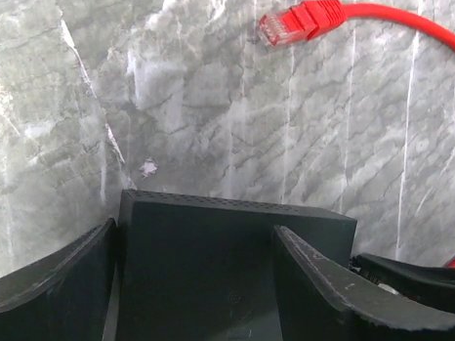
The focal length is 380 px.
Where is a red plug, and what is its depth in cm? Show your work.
Location: (312, 19)
Opposite edges: (297, 5), (309, 39)
Apparent size = √((309 − 297)² + (39 − 5)²) = 36 px
True size ≈ 1.5 cm
Distance = focal length × true size / apparent size = 380 × 1.5 / 36 = 15.8 cm
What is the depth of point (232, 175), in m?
0.17
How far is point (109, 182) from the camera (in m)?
0.15
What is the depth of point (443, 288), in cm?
14.7
